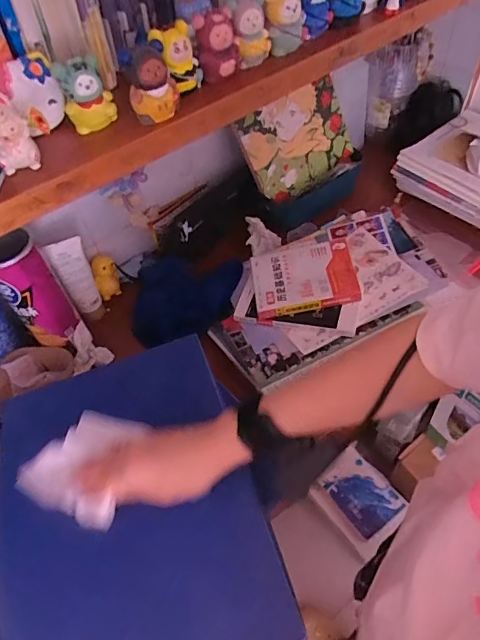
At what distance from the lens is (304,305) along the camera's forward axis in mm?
614

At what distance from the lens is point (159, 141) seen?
1.208 feet

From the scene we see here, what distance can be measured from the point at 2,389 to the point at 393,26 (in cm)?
63.4

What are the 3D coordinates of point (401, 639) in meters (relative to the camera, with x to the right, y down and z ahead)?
(0.112, 0.220, 0.309)

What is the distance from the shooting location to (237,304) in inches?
25.57

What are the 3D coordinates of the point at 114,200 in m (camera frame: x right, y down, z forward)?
(-0.185, -0.177, 0.661)

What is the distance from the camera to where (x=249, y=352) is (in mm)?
610

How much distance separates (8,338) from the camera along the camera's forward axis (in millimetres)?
621

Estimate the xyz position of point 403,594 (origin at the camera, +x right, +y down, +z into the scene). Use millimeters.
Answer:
(120, 202, 329)

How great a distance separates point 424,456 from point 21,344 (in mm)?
979

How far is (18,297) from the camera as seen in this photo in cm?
54.8

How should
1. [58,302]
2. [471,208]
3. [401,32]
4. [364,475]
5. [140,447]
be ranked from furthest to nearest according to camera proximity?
[364,475], [471,208], [58,302], [401,32], [140,447]

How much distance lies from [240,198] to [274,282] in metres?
0.189

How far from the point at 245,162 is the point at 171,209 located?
0.143 m

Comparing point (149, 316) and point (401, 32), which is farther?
point (149, 316)

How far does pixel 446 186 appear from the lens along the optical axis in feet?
2.496

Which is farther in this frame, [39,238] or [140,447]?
[39,238]

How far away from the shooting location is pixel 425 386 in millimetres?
357

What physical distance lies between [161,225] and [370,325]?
371 millimetres

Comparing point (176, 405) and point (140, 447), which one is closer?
point (140, 447)

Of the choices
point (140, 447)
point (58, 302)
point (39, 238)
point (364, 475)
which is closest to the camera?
point (140, 447)

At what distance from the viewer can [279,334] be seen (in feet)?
2.033

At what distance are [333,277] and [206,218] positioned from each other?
0.817 feet
